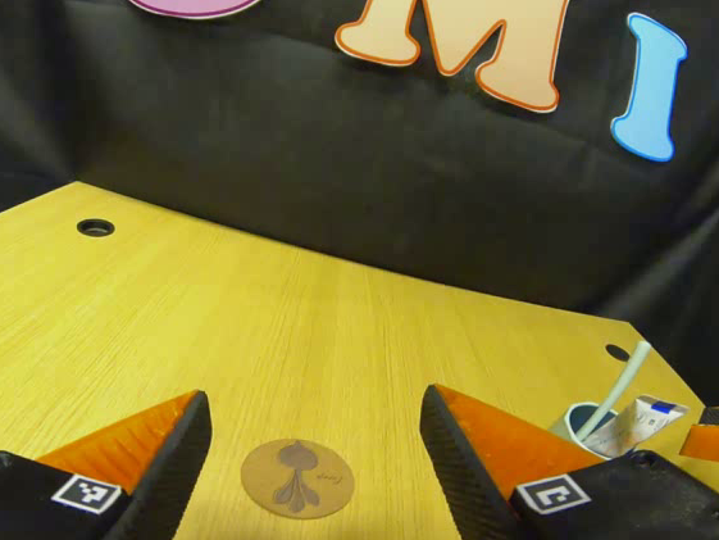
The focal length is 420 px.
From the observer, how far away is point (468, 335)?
1.798 feet

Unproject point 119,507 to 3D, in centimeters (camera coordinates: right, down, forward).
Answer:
(-5.2, 6.5, 6.7)

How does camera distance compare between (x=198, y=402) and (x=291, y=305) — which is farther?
(x=291, y=305)

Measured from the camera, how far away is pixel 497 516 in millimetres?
78

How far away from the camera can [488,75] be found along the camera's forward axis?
1.676ft

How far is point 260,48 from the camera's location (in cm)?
46.4

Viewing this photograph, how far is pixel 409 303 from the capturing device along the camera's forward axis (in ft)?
1.906

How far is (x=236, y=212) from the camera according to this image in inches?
23.48

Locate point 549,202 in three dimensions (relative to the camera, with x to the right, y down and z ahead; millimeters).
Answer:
(315, -118, 618)

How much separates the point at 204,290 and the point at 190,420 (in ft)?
1.139

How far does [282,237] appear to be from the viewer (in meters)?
0.624

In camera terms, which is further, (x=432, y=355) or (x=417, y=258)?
(x=417, y=258)

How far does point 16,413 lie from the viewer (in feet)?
0.673

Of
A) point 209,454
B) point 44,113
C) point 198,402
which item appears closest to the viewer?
point 198,402

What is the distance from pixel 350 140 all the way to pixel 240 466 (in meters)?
0.475

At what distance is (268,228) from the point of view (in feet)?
2.017

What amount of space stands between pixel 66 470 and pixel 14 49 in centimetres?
69.7

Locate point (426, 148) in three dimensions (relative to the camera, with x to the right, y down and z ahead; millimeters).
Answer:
(99, -197, 562)

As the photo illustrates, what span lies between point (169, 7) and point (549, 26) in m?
0.564

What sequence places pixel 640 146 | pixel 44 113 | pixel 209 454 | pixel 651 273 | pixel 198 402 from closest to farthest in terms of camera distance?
pixel 198 402
pixel 209 454
pixel 44 113
pixel 640 146
pixel 651 273

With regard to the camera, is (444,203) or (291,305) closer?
(291,305)

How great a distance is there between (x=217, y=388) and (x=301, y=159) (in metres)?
0.378

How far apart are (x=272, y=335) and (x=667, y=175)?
29.53 inches
